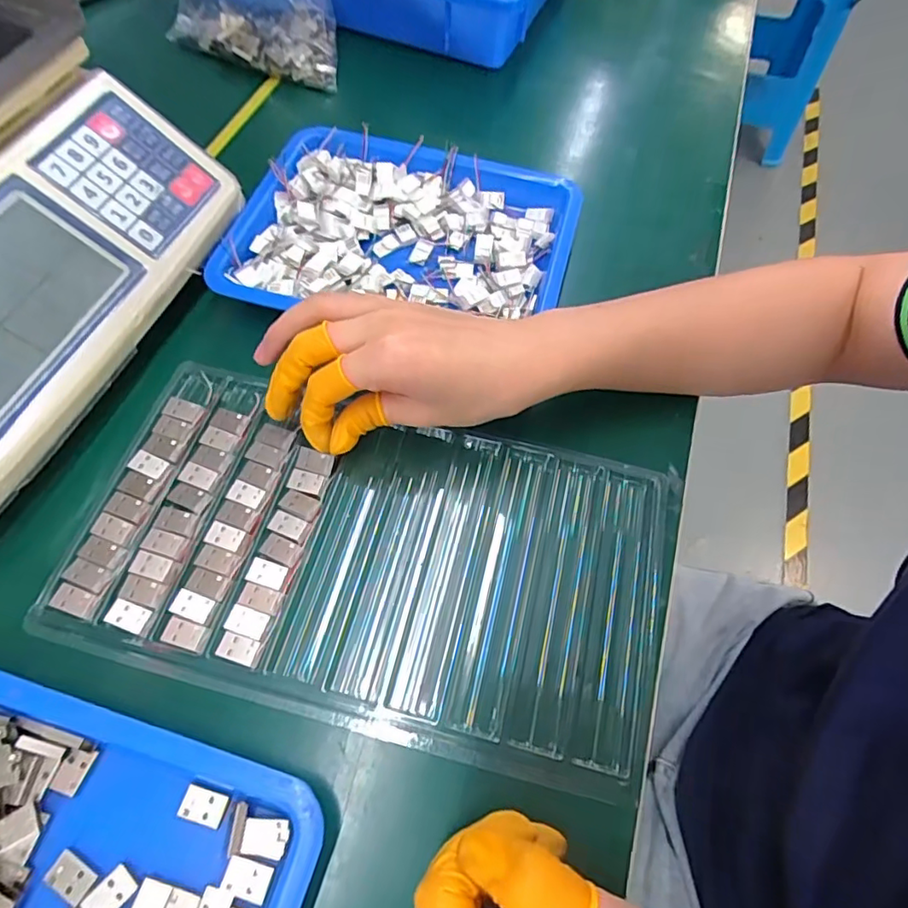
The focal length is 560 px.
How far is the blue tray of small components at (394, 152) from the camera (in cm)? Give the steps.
Edge pixels: (237, 215), (563, 282)
Actual size ≈ 22.7 cm
Apparent size = √((563 - 237)² + (282 - 215)²) = 333 px
Depth = focal length × actual size / apparent size = 560 × 22.7 / 333 = 38.2 cm
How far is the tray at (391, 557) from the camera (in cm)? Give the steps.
Edge pixels: (94, 508), (660, 648)
Actual size ≈ 30.5 cm
Apparent size = √((660 - 94)² + (648 - 508)²) = 583 px
Depth = focal length × actual size / apparent size = 560 × 30.5 / 583 = 29.3 cm
